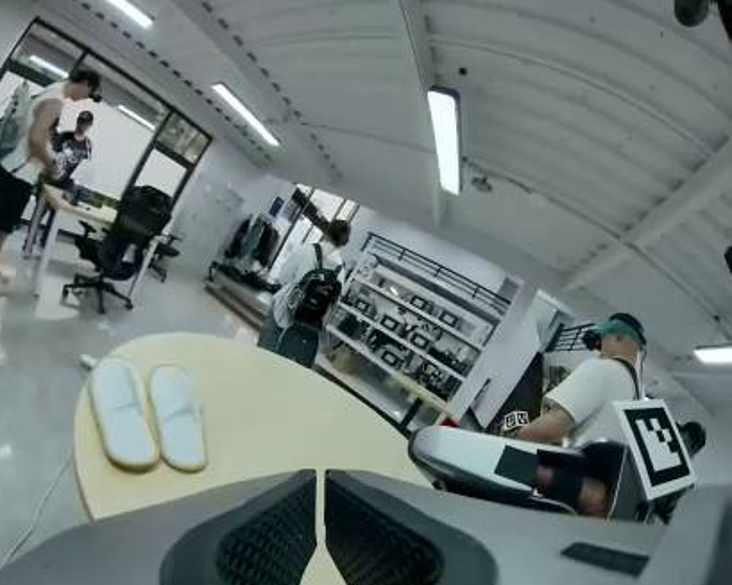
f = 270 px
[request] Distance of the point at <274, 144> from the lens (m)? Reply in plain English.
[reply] About 3.60 m from the camera.
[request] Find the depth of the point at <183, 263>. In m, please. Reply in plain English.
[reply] About 4.35 m from the camera.
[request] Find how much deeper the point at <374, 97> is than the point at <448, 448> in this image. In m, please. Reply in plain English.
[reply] 2.32 m, approximately.
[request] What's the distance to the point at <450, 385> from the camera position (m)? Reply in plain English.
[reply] It's about 3.43 m away.
